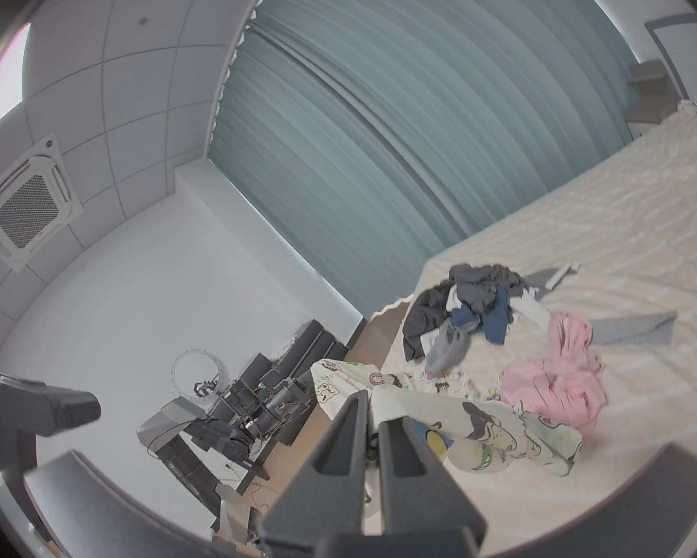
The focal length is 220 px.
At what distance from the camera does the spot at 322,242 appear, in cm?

about 219.7 cm

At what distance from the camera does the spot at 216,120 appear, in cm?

about 184.9 cm

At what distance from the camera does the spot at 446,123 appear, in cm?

about 104.8 cm

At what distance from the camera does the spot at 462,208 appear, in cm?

about 131.7 cm

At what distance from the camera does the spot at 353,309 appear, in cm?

about 261.2 cm

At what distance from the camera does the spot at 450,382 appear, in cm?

about 54.8 cm

